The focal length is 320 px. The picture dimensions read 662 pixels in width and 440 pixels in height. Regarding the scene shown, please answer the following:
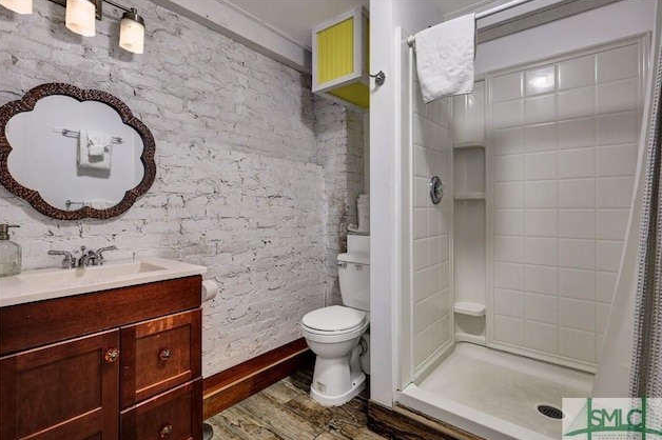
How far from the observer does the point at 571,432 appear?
1.43 metres

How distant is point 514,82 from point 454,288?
1.55m

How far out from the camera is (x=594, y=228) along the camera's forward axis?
1.99 meters

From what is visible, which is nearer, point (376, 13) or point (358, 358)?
point (376, 13)

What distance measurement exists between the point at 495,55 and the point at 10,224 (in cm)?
296

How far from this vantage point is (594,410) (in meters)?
1.31

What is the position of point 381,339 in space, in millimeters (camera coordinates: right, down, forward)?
(268, 639, 1732)

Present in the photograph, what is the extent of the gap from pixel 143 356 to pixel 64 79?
132cm

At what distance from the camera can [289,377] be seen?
2.30 m

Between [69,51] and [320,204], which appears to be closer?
[69,51]

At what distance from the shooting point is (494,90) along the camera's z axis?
7.65 ft

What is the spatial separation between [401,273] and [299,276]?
113cm

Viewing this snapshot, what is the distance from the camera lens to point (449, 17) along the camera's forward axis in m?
2.19

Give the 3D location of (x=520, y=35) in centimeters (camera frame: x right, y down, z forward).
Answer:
(130, -127, 221)

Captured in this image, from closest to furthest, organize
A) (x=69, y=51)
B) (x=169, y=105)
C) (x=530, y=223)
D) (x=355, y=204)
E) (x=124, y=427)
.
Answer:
(x=124, y=427), (x=69, y=51), (x=169, y=105), (x=530, y=223), (x=355, y=204)

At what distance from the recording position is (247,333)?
2.25m

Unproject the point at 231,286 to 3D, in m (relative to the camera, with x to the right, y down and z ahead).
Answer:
(-0.66, 0.45, 2.16)

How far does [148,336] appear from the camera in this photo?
1337 mm

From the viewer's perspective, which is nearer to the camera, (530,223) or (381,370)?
(381,370)

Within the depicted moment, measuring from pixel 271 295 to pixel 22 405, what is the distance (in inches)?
58.0

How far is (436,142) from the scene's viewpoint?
2.08 metres

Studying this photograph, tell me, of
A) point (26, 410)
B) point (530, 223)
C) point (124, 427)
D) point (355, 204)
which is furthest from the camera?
point (355, 204)

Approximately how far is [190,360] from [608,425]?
1.74 metres
